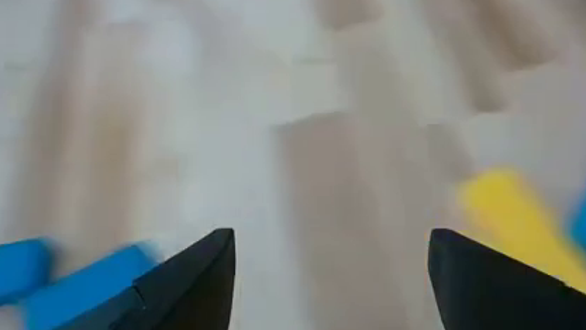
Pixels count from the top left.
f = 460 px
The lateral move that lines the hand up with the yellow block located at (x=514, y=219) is 3.6 in right.
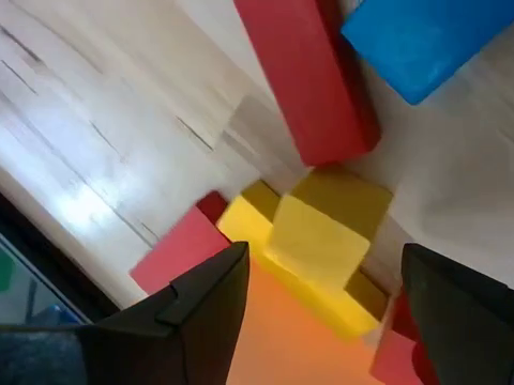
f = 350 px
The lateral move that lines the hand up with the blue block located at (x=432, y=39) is 0.9 in right.
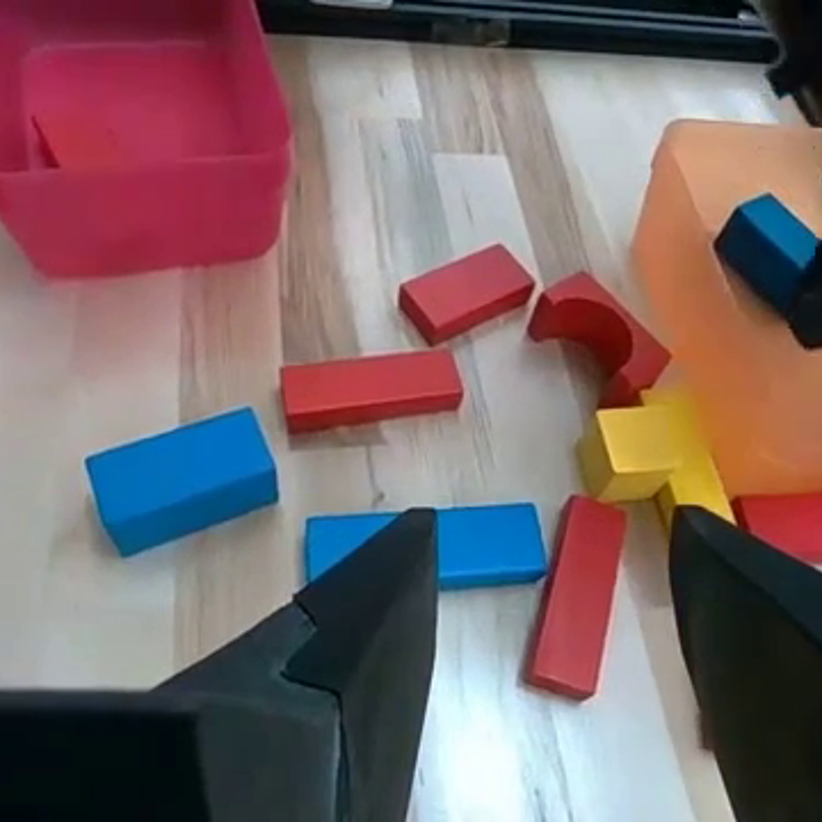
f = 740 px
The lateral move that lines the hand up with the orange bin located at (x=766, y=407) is 4.0 in right.
